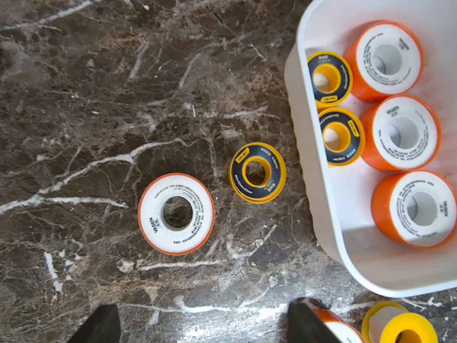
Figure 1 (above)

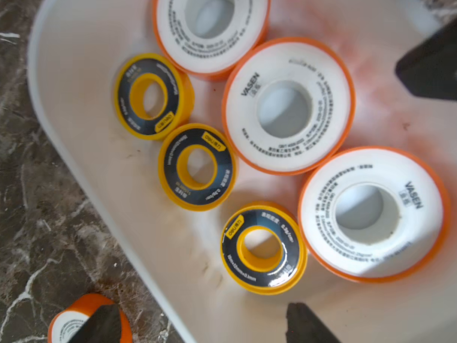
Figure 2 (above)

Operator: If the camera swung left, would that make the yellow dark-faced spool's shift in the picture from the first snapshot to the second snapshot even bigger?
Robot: no
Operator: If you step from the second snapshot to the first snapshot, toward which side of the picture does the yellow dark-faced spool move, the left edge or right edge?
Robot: right edge
